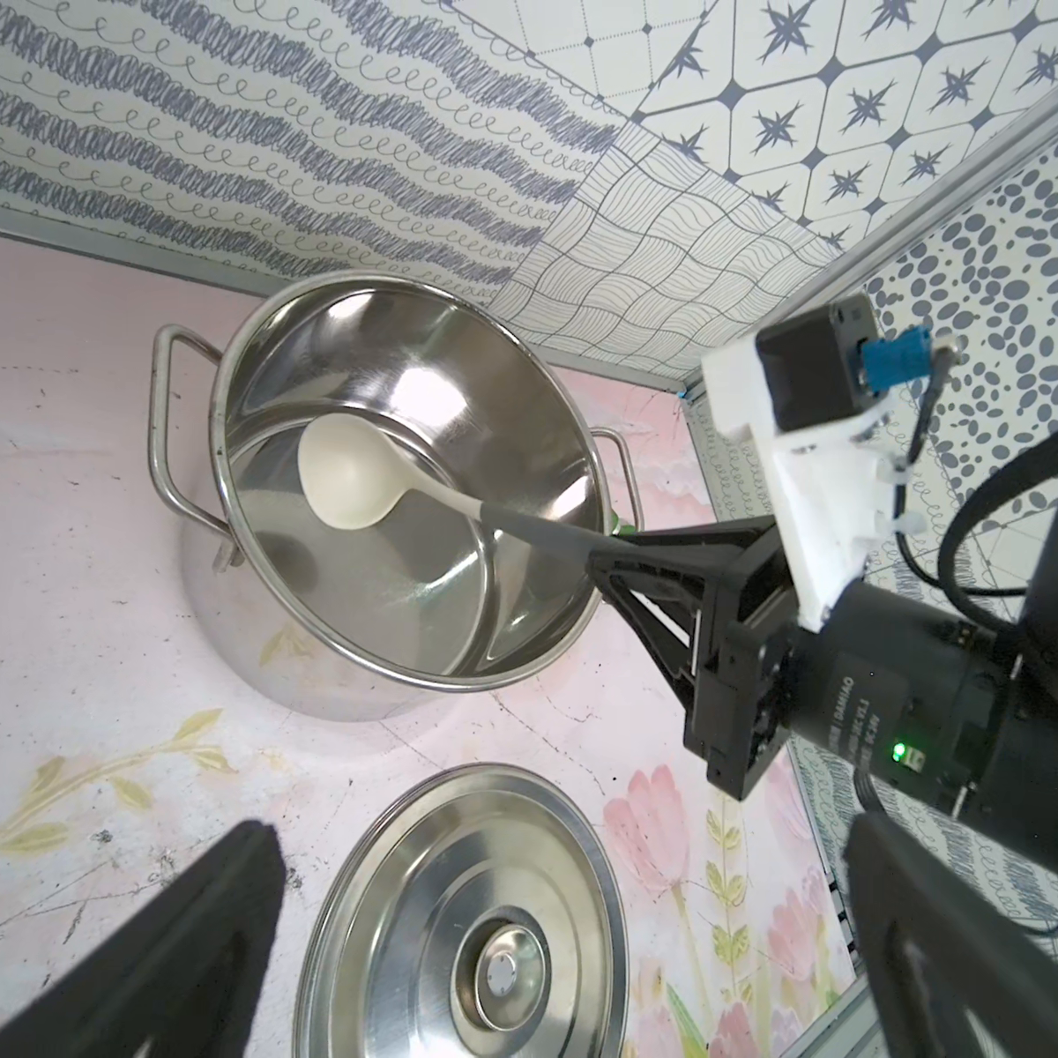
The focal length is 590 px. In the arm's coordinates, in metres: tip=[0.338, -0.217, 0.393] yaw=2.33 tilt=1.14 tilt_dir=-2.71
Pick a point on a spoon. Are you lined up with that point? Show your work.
Spoon: pixel (359, 475)
Where the gripper would land if lowered straight down: (207, 900)
Error right in the picture: about 0.014 m
Error up in the picture: about 0.234 m
Picture right, in the arm's axes = (cos(yaw), sin(yaw)) = (cos(2.33), sin(2.33)) = (-0.688, 0.725)
Picture up, in the arm's axes = (-sin(yaw), cos(yaw)) = (-0.725, -0.688)
Move = error right * picture right + error up * picture up = 0.014 * (-0.688, 0.725) + 0.234 * (-0.725, -0.688) = (-0.179, -0.151) m
Goal = tip + move = (0.338, -0.217) + (-0.179, -0.151) = (0.159, -0.368) m
Distance to move = sqrt((-0.179)^2 + (-0.151)^2) = 0.234 m
Lined up (within 0.02 m)? 0.234 >= 0.02, so no
